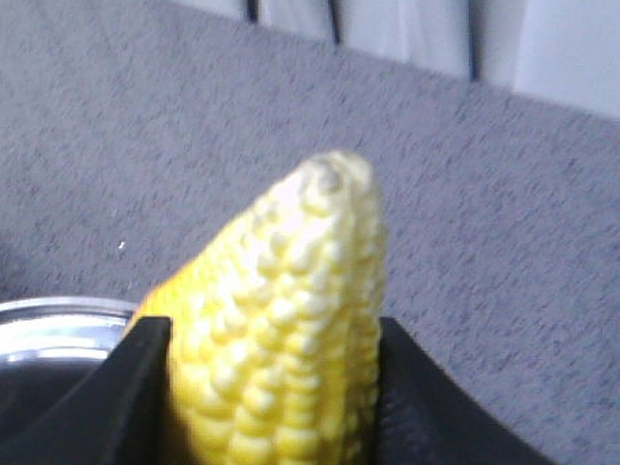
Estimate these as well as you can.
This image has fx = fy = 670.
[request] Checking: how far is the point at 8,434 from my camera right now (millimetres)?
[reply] 244
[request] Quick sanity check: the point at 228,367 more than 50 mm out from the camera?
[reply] yes
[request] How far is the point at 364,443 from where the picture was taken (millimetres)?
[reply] 104
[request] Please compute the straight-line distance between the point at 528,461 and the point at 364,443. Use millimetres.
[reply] 31
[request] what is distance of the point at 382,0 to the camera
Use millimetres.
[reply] 497
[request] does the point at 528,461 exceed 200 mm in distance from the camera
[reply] no
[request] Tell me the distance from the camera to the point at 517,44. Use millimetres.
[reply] 444
